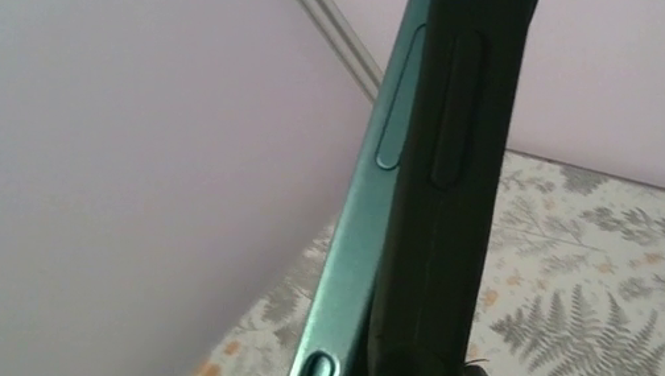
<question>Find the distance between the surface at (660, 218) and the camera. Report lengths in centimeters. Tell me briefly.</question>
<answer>Close to 47.0cm.</answer>
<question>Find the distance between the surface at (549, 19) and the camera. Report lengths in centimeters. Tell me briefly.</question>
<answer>Close to 44.1cm.</answer>
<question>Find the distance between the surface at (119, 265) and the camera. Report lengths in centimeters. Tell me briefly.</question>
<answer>Close to 72.6cm.</answer>
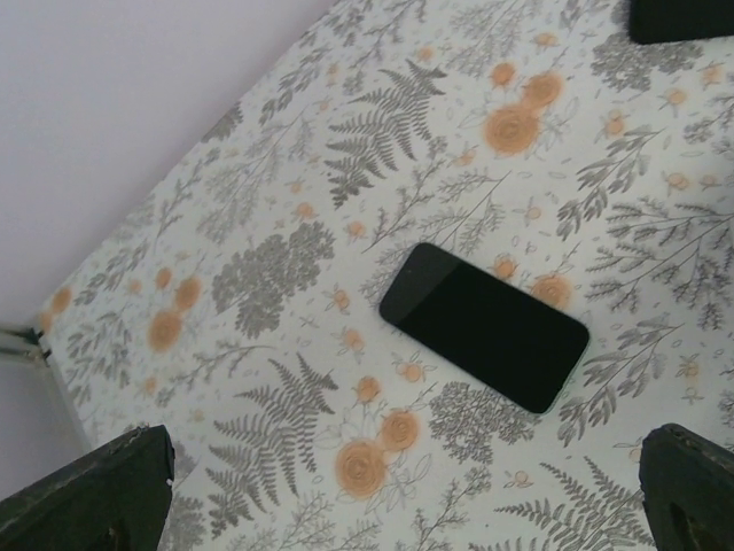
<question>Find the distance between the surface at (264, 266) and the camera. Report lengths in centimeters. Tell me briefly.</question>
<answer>Close to 45.8cm.</answer>
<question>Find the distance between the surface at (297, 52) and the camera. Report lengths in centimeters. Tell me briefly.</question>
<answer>Close to 52.5cm.</answer>
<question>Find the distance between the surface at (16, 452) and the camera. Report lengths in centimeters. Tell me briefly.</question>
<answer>Close to 48.4cm.</answer>
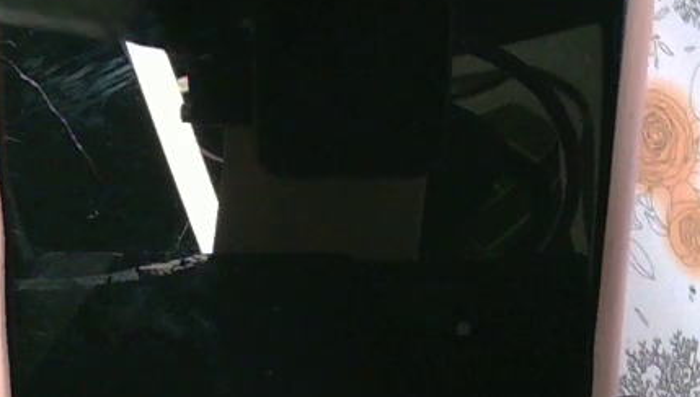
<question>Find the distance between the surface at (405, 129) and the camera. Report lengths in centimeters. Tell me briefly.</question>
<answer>Close to 7.7cm.</answer>
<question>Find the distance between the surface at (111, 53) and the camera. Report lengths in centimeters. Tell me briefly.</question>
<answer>Close to 7.3cm.</answer>
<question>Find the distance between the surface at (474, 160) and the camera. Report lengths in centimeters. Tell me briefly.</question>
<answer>Close to 7.8cm.</answer>
